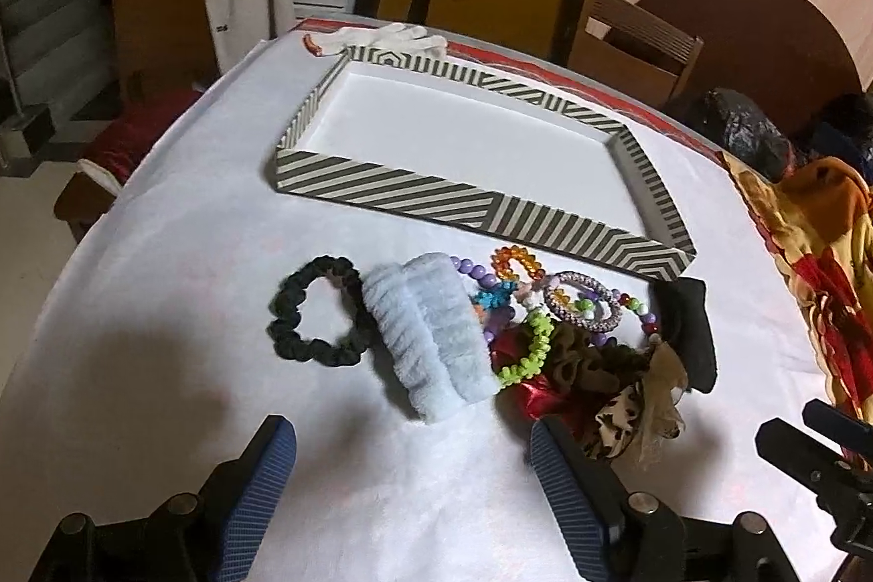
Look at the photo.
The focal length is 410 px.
If the gripper drifted off the pale blue scrunchie seen at (420, 303) and ended up over the black scrunchie seen at (289, 345), which way did it drift, right or left?
1. left
2. right
1
Which side of the pale blue scrunchie seen at (420, 303), left or right as the camera sees it, would you poke so that it slides closer to the black scrunchie seen at (289, 345)?
1. left
2. right
2
Does the right side of the frame lie nearer to the striped tray seen at (304, 173) than the left side does?
1. no
2. yes
1
Would the NumPy slice img[:, img.shape[1] // 2:] include the part of the striped tray seen at (304, 173)?
1. yes
2. no
2
